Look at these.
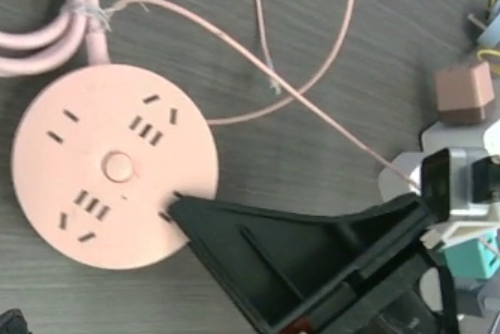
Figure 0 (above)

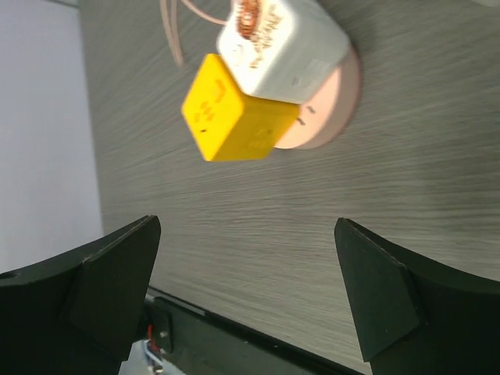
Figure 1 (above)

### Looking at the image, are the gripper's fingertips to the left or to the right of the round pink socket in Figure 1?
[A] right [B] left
B

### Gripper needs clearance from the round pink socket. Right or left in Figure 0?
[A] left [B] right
B

